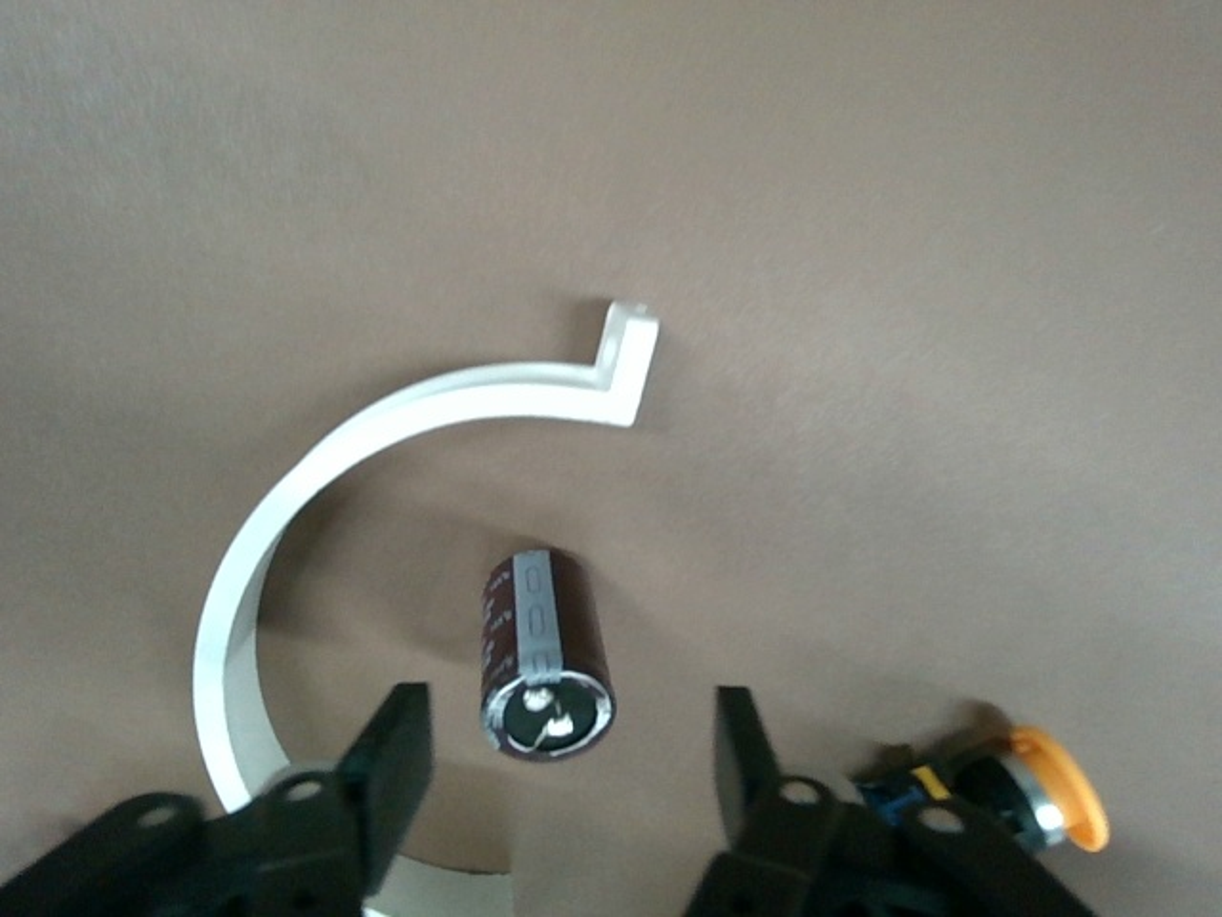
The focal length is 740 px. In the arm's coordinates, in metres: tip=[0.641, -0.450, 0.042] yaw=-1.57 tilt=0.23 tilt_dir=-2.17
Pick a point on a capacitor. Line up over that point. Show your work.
Capacitor: at (545, 652)
Going straight down, the gripper lands at: (570, 746)
Gap right in the picture ≈ -0.005 m
Gap up in the picture ≈ 0.026 m
Picture right, in the arm's axes = (cos(yaw), sin(yaw)) = (cos(-1.57), sin(-1.57)) = (0.001, -1.000)
Picture up, in the arm's axes = (-sin(yaw), cos(yaw)) = (1.000, 0.001)
Move = gap right * picture right + gap up * picture up = -0.005 * (0.001, -1.000) + 0.026 * (1.000, 0.001) = (0.026, 0.005) m
Goal = tip + move = (0.641, -0.450) + (0.026, 0.005) = (0.667, -0.445) m
Length of the move = sqrt(0.026^2 + 0.005^2) = 0.026 m
Already lined up (within 0.02 m)? 0.026 >= 0.02, so no
